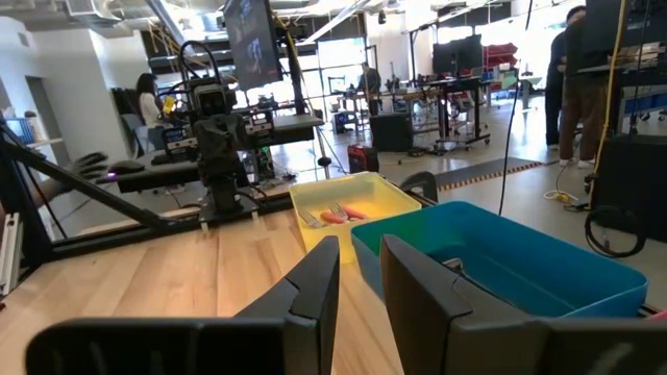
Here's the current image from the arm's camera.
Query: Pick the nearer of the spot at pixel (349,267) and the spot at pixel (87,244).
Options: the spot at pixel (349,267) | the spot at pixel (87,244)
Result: the spot at pixel (349,267)
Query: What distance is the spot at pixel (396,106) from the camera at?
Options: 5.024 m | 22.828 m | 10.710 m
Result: 5.024 m
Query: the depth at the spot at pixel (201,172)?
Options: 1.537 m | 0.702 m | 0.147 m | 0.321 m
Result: 0.702 m
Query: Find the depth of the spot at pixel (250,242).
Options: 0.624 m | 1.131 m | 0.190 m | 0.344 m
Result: 0.624 m
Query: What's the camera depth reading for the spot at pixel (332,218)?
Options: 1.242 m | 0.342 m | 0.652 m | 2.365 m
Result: 0.652 m
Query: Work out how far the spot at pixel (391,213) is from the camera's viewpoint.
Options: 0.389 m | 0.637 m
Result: 0.637 m
